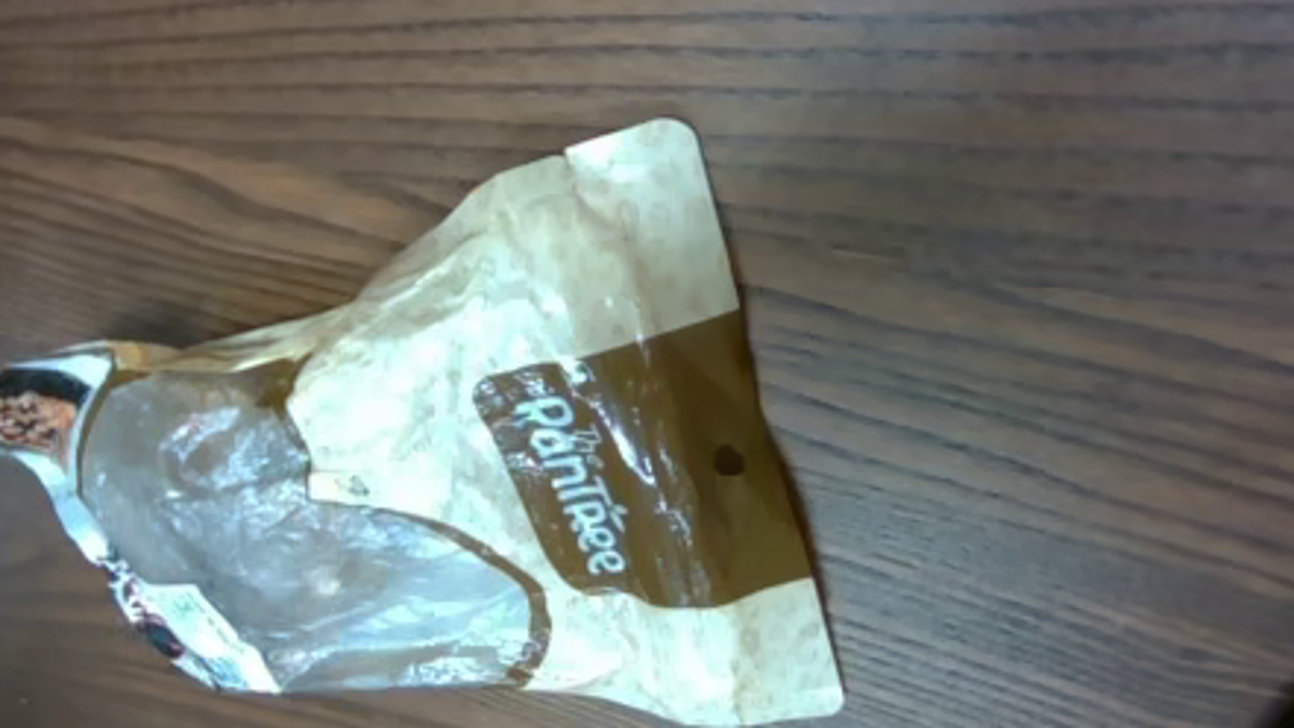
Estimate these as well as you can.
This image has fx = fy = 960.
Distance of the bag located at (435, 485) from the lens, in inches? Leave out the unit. 9.2
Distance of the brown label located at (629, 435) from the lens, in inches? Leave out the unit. 8.5
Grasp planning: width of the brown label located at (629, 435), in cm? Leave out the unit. 6.1
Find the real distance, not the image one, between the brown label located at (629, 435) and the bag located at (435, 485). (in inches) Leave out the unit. 2.0
